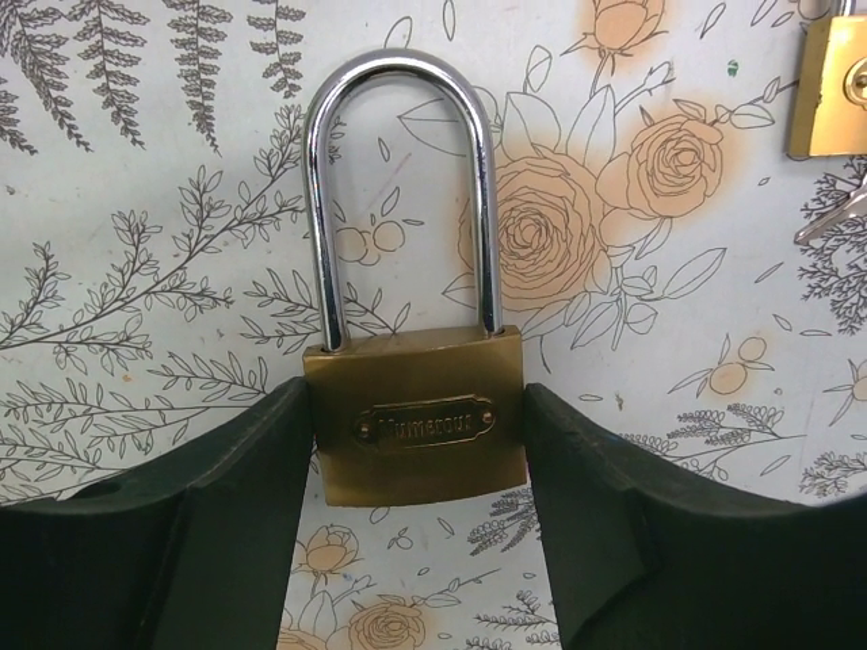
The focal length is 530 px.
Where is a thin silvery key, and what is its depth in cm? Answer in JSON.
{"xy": [854, 206], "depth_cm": 14.4}
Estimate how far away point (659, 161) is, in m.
0.138
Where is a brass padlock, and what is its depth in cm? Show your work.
Pixel: (416, 409)
Opposite edges: (399, 51), (419, 503)
Span in the image = √((419 − 399)² + (503 − 51)²) = 452 px
Physical span ≈ 11.5 cm
Distance from the camera = focal length × physical span ÷ span in the image = 530 × 11.5 ÷ 452 = 13.5 cm
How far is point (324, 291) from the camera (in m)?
0.137
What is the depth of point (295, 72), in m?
0.125
